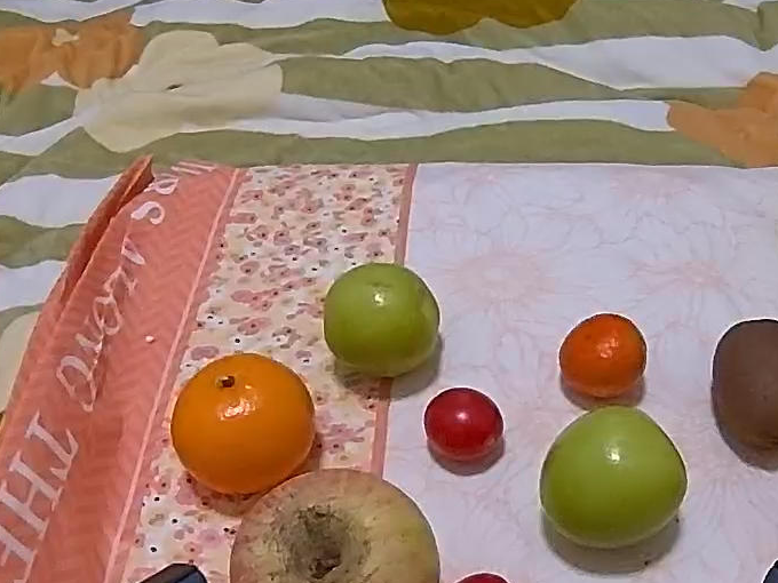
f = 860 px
Would sliding the small orange near [243, 426] rightward in the image start closing the horizontal gap to the cherry tomato near [465, 426]? Answer: Yes
To push the small orange near [243, 426] toward the cherry tomato near [465, 426], should I put my hand on the left or right side of the small orange near [243, 426], as seen from the camera? Answer: Left
